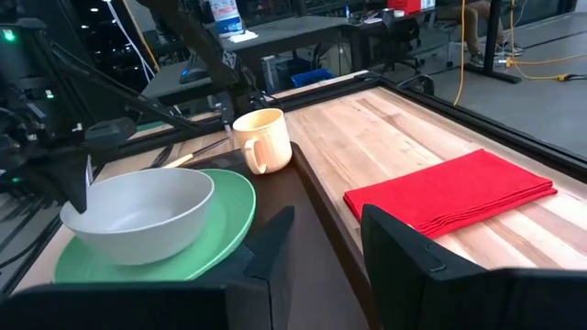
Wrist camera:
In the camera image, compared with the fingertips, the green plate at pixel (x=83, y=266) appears lower.
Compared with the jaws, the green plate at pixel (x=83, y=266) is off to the left.
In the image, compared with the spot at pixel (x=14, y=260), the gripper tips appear higher.
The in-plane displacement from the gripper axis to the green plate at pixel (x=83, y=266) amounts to 0.278 m to the left and 0.188 m down.
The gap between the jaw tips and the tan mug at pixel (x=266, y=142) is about 0.373 m.
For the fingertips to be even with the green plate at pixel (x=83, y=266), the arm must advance 0.200 m.
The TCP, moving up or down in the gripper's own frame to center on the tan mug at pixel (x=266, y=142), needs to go 0.076 m down.
